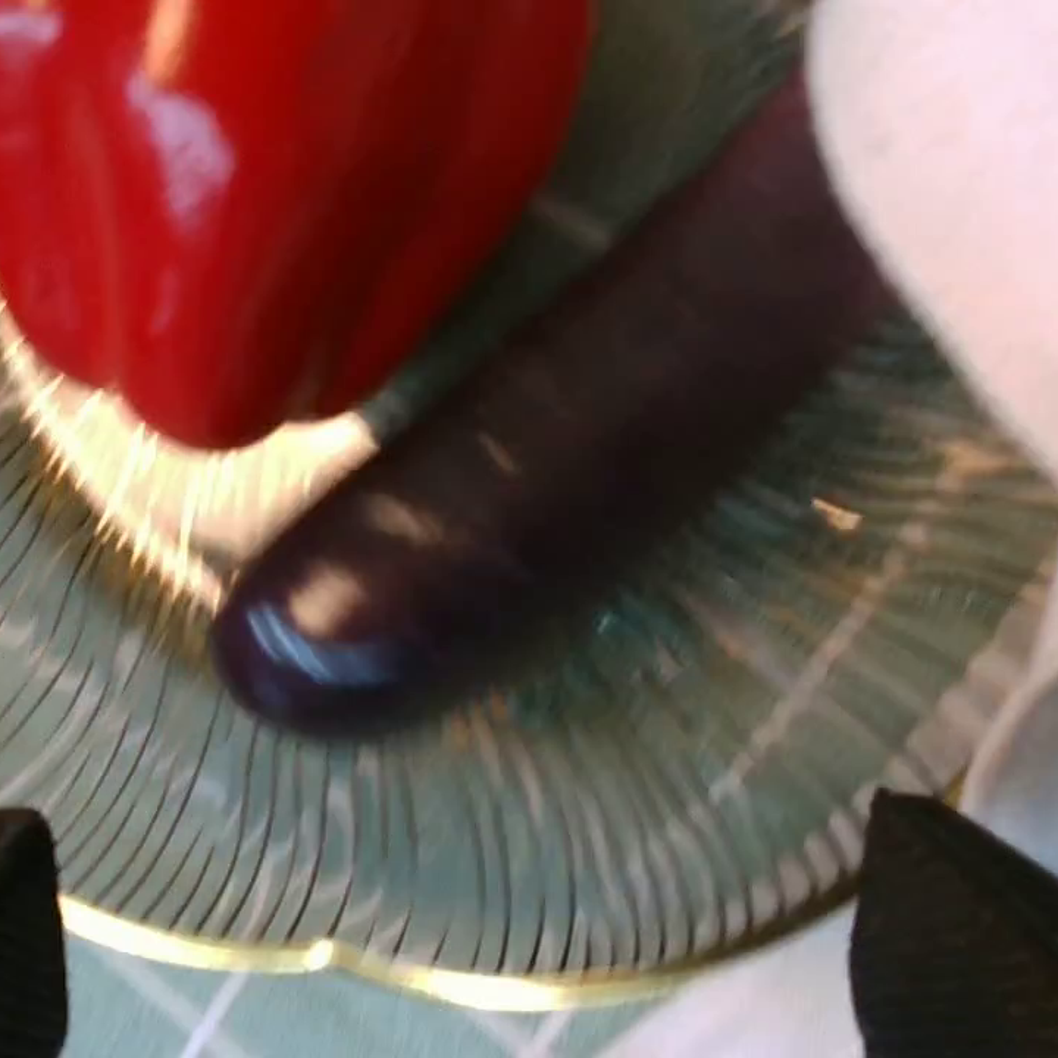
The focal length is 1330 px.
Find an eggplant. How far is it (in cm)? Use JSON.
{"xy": [526, 500], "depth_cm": 15.8}
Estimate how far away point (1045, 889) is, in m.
0.10
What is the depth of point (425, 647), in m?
0.17
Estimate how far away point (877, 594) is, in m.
0.18
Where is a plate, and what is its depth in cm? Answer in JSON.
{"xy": [262, 822], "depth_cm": 20.1}
